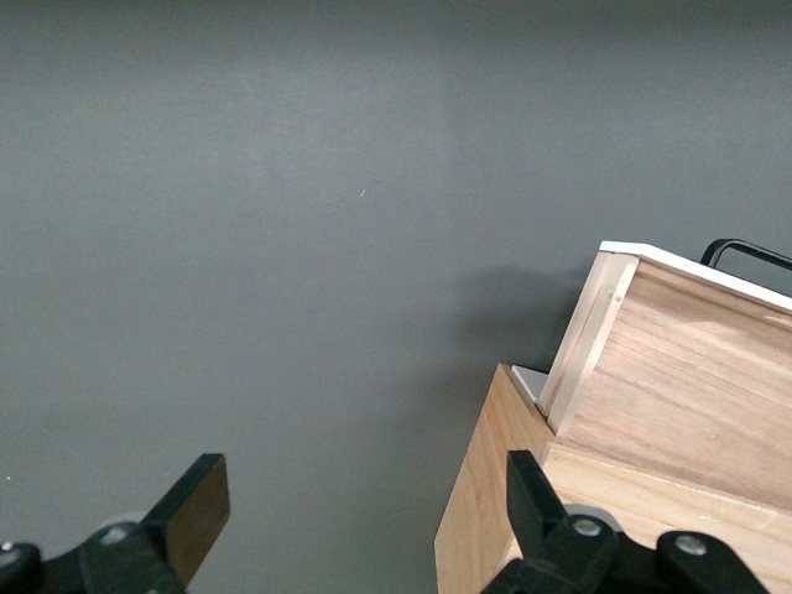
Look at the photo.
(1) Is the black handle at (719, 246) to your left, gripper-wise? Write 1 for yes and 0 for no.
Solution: 0
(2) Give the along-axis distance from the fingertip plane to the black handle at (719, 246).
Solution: 24 cm
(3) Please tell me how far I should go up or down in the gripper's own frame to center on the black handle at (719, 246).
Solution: 9 cm up
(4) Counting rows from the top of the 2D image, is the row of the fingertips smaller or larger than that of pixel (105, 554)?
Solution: smaller
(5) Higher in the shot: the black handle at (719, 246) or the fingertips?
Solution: the black handle at (719, 246)
